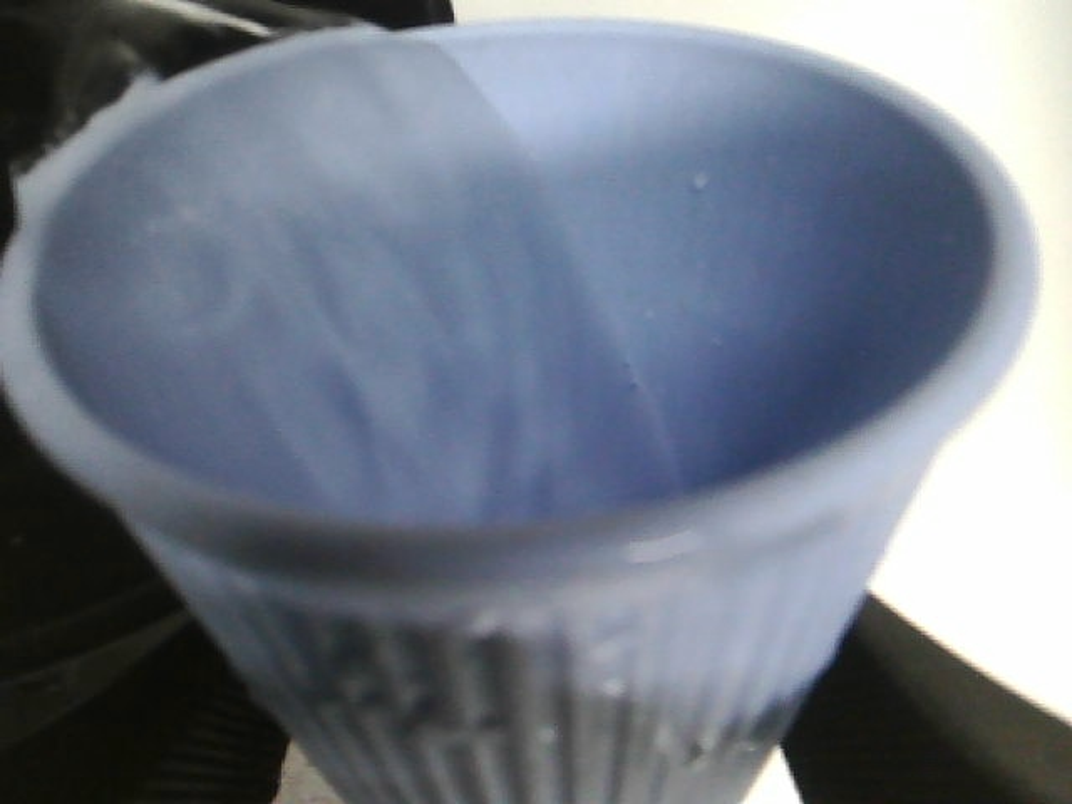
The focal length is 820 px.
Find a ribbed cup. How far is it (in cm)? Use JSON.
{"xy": [521, 386], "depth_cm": 12.8}
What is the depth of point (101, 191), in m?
0.080
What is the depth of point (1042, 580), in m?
0.337
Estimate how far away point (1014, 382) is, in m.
0.322
